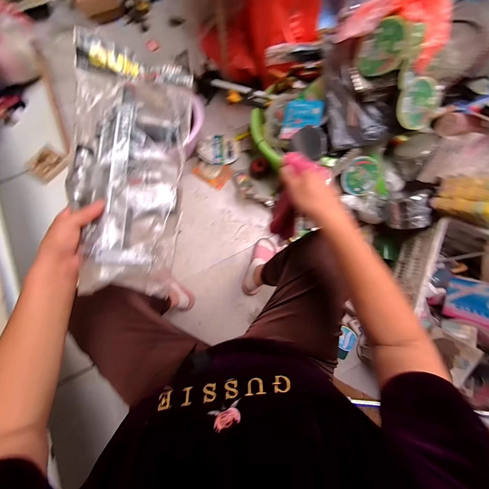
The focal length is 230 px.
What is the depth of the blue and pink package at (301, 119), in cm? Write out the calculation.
Opposite edges: (281, 121), (322, 121)
Physical size: about 16.0 cm
Size in the image = 322 - 281 = 41 px
Distance = focal length * physical size / size in the image = 230 * 16.0 / 41 = 89.8 cm
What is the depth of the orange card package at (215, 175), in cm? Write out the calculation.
Opposite edges: (198, 162), (227, 181)
Physical size: about 17.1 cm
Size in the image = sqrt((227 - 198)^2 + (181 - 162)^2) = 35 px
Distance = focal length * physical size / size in the image = 230 * 17.1 / 35 = 112.4 cm
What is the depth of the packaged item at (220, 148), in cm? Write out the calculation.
Opposite edges: (195, 150), (240, 150)
Physical size: about 22.2 cm
Size in the image = 240 - 195 = 45 px
Distance = focal length * physical size / size in the image = 230 * 22.2 / 45 = 113.5 cm
